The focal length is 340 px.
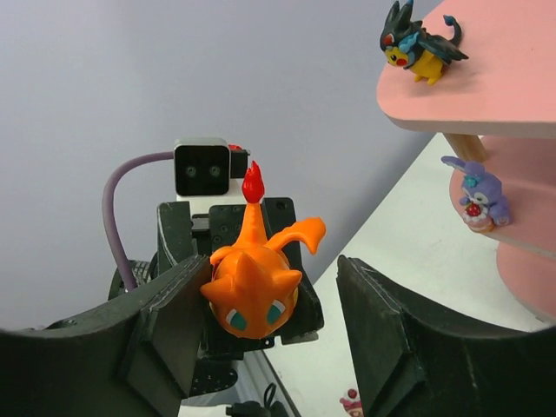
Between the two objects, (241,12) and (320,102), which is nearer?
(241,12)

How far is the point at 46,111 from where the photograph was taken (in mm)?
557

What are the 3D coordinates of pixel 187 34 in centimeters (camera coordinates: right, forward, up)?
(-15.7, 59.8, 30.5)

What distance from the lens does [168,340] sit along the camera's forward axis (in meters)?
0.10

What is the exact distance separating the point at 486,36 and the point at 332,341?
53.8 cm

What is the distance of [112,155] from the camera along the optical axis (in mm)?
611

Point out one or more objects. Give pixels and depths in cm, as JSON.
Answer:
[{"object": "purple bunny", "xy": [473, 198], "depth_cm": 33.5}]

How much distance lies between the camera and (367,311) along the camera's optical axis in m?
0.10

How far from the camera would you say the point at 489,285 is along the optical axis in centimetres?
50.2

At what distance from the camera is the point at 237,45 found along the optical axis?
0.63 metres

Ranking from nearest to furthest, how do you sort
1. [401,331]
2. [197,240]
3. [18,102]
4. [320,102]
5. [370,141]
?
[401,331]
[197,240]
[18,102]
[320,102]
[370,141]

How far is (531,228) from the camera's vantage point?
31.5 centimetres

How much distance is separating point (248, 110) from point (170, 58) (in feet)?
0.55

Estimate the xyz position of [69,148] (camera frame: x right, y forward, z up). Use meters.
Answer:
(-0.356, 0.585, 0.101)

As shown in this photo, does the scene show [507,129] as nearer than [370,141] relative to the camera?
Yes

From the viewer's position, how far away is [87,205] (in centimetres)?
62.0

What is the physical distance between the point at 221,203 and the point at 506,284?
420 mm

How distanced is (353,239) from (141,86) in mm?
532
